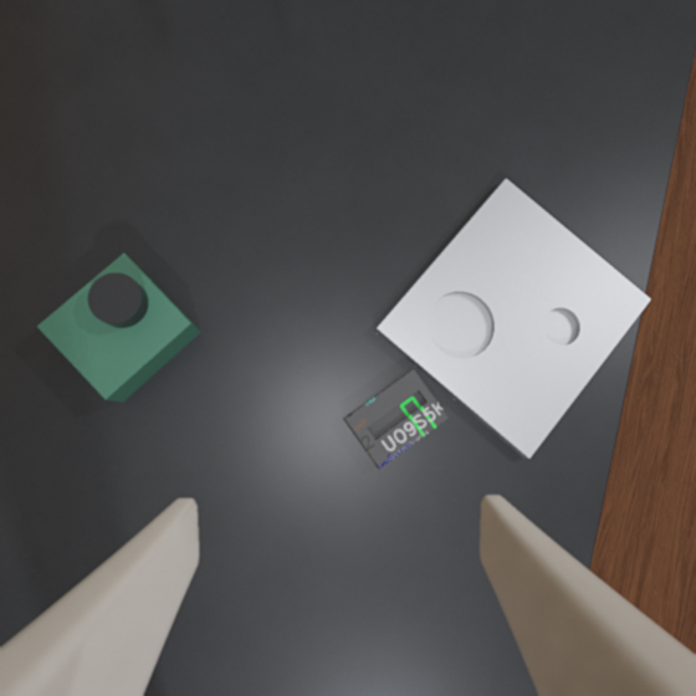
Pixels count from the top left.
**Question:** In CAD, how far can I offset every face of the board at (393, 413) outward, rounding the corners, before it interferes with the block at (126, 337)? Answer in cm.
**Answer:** 12 cm

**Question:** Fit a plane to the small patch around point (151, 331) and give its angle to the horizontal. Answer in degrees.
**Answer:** 0°

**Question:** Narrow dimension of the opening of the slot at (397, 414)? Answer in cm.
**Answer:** 1 cm

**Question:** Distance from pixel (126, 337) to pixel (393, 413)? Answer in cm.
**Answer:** 19 cm

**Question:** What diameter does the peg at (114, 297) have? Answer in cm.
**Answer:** 3 cm

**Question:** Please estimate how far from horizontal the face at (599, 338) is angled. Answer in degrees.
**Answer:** 0°

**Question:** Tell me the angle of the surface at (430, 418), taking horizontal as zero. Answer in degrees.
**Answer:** 0°

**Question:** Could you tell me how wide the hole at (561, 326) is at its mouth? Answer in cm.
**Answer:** 3 cm

